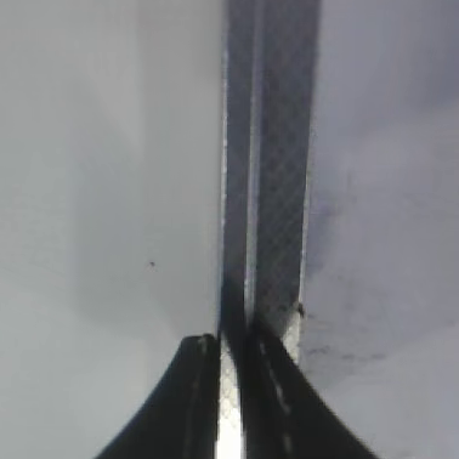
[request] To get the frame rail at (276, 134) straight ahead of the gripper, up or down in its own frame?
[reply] up
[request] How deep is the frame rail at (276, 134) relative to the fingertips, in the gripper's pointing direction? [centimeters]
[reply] 2.3
